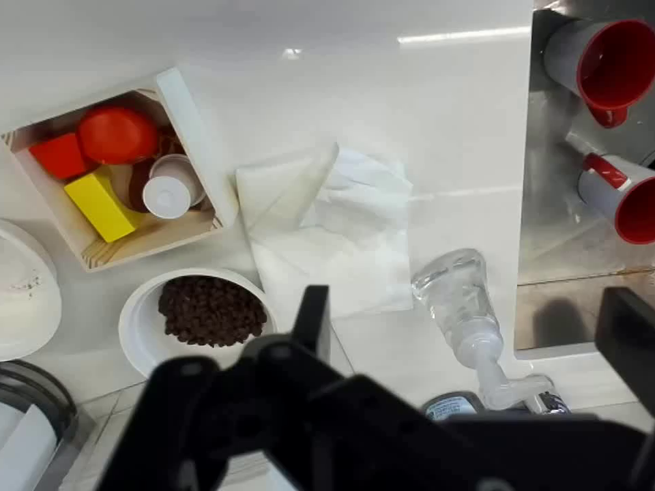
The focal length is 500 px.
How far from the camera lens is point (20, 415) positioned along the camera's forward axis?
0.557 metres

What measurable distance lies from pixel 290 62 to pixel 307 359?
36.2 centimetres

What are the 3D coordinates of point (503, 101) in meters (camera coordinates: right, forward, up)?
(0.158, 0.441, 0.130)

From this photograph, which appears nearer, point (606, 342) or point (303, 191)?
point (606, 342)

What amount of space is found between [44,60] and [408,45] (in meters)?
0.298

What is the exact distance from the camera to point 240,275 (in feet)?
1.717

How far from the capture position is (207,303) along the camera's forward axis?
0.517m

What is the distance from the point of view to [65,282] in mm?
523

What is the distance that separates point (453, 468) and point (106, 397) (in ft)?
1.987

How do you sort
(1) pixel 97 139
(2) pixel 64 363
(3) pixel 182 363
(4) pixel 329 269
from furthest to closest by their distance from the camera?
(2) pixel 64 363, (4) pixel 329 269, (1) pixel 97 139, (3) pixel 182 363

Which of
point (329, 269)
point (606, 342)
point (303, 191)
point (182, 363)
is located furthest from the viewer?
point (329, 269)

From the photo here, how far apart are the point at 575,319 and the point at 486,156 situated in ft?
1.538

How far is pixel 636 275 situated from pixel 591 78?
0.375 meters

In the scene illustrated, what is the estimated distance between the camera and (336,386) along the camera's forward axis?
96 millimetres

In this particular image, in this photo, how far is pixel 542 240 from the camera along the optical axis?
745 millimetres

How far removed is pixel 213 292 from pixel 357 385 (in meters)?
0.435

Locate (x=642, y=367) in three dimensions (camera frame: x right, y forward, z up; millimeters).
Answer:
(84, 128, -33)

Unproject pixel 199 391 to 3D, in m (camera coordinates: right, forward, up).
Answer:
(-0.025, 0.102, -0.029)

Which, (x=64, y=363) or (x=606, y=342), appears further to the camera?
(x=64, y=363)

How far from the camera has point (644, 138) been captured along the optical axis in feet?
2.186

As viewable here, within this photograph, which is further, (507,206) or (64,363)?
(64,363)

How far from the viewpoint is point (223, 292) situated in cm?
51.3

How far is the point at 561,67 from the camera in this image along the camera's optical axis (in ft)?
1.733
